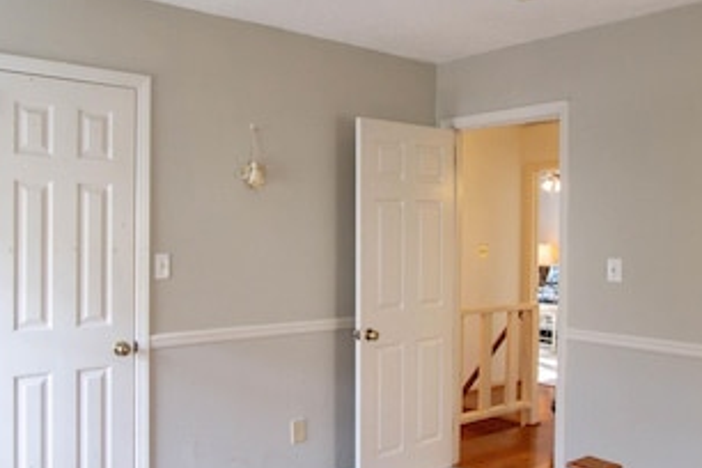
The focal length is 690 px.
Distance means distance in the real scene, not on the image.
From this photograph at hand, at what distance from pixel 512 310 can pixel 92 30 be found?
367 centimetres

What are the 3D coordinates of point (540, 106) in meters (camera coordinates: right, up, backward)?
(0.99, 0.67, -3.66)

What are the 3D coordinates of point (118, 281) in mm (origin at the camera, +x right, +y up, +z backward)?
(-1014, -207, -2974)

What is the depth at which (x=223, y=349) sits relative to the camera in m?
3.32

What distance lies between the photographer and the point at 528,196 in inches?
223

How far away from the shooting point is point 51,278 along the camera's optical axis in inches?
111

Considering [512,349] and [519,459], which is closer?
[519,459]

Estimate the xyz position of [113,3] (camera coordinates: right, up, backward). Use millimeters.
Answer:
(-1027, 991, -2983)

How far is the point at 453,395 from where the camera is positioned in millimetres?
4122

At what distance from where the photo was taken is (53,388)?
9.21ft

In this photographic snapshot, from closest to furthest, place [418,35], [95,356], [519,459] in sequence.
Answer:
1. [95,356]
2. [418,35]
3. [519,459]

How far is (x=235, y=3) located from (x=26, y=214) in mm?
1293

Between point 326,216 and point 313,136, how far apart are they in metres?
0.43

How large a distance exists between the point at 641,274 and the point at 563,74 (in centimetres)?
109

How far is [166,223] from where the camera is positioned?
313 cm

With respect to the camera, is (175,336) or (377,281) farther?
(377,281)

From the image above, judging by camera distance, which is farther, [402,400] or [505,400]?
[505,400]

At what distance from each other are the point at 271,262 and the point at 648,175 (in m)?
1.85

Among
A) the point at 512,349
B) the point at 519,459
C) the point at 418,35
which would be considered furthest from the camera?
the point at 512,349

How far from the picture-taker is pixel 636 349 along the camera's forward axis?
3231 millimetres

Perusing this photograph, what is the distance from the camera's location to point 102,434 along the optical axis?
2934 mm

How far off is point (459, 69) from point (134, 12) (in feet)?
6.26

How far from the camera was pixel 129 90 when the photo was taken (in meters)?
3.01
